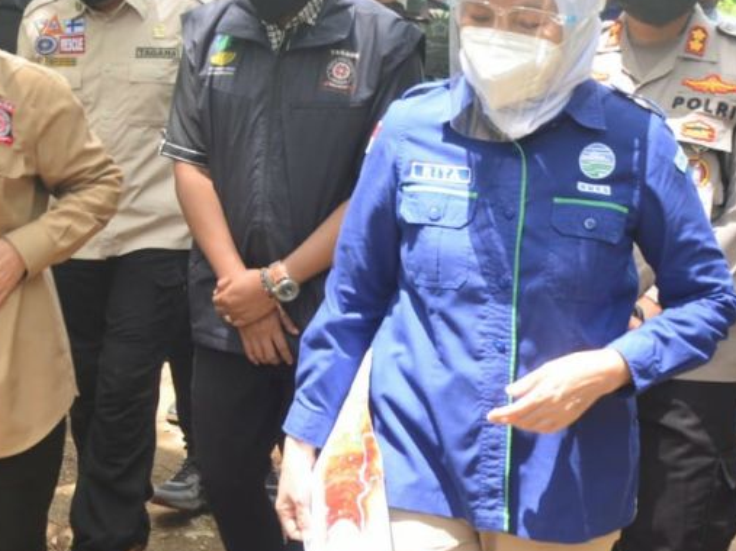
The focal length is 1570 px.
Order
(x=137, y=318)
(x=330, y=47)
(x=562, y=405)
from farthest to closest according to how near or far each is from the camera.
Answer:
(x=137, y=318) → (x=330, y=47) → (x=562, y=405)

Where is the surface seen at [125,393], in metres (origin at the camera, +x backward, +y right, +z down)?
(-5.03, -0.78, 0.38)

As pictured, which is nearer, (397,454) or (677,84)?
(397,454)

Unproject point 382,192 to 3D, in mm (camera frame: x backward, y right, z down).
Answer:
(-3164, 28, -167)

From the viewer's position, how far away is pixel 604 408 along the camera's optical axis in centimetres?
312

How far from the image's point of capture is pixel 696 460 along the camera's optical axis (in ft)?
13.5

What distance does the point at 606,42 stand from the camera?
14.7 ft

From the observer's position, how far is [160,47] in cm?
533

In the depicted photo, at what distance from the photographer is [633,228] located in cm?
316

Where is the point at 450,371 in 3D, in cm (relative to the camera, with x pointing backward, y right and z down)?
(-307, 16, 19)

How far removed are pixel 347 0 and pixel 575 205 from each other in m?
1.53

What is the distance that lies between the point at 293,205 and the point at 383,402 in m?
1.31

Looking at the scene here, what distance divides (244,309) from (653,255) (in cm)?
142

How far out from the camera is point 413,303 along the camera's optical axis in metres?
3.14

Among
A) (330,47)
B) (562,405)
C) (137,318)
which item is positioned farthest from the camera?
(137,318)

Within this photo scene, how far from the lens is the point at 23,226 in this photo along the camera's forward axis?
4.04m

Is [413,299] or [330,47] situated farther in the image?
[330,47]

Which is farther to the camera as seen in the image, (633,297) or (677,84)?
(677,84)

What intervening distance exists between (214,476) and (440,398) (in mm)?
1542

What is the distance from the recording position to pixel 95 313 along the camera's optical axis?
537 cm

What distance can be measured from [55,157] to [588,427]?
5.61 feet

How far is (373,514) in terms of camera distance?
3.01m

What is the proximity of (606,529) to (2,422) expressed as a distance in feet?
5.38
